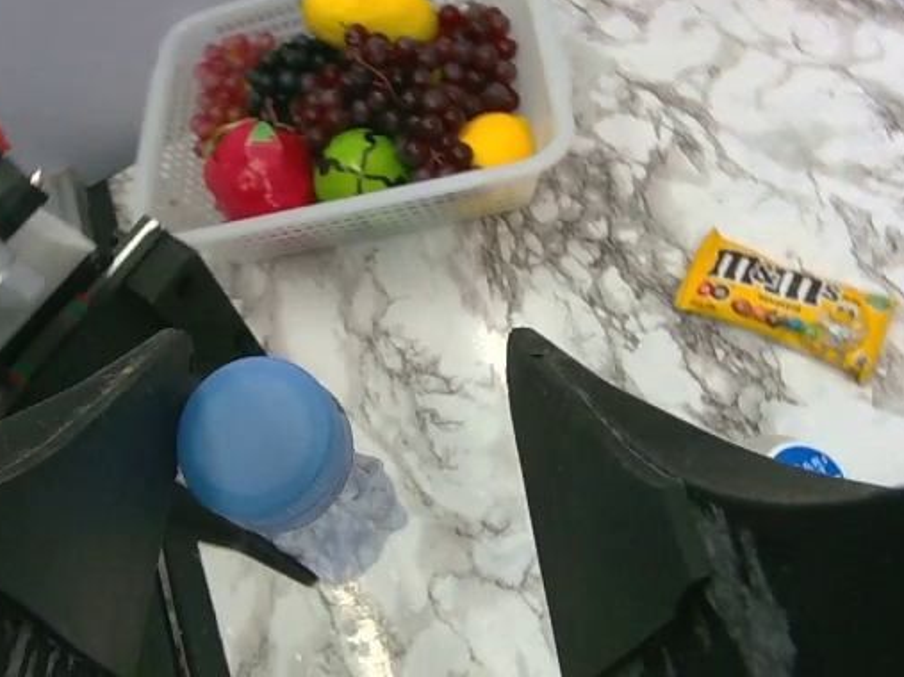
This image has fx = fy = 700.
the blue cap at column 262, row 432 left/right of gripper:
Left.
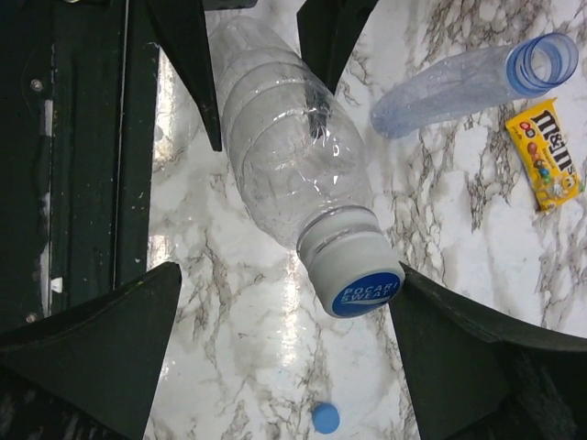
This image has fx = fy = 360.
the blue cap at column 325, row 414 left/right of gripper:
Right.
